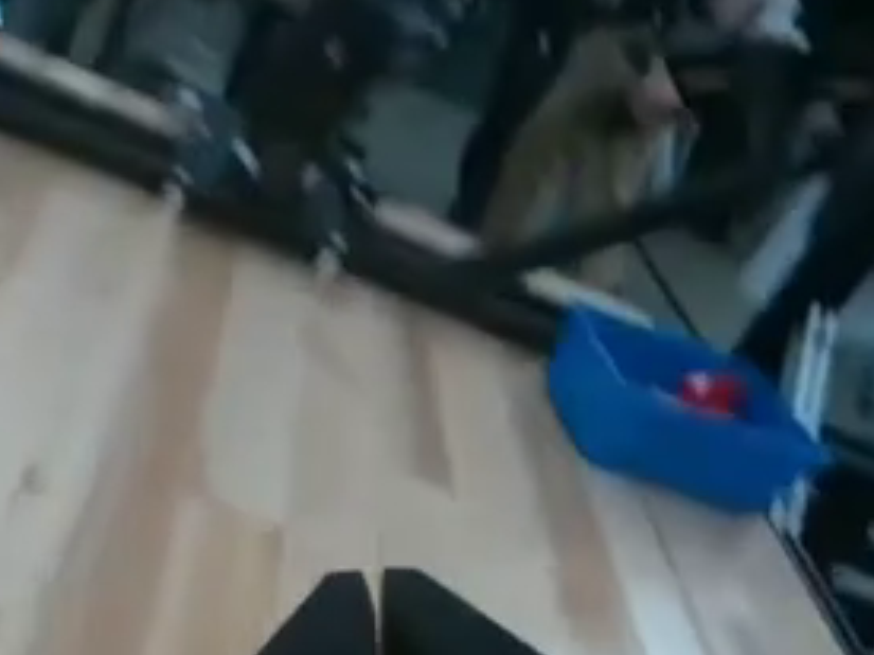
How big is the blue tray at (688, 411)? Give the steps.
True size: about 16.7 cm
Edge pixels: (547, 368), (820, 464)
Apparent size = sqrt((820 - 547)^2 + (464 - 368)^2) = 289 px
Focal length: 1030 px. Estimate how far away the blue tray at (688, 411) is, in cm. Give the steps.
Distance from the camera = focal length * true size / apparent size = 1030 * 16.7 / 289 = 59.5 cm
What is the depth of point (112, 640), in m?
0.343
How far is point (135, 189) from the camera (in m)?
0.667
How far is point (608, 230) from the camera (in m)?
0.680
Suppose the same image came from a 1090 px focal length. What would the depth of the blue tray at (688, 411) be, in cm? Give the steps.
Distance from the camera = focal length * true size / apparent size = 1090 * 16.7 / 289 = 63.0 cm
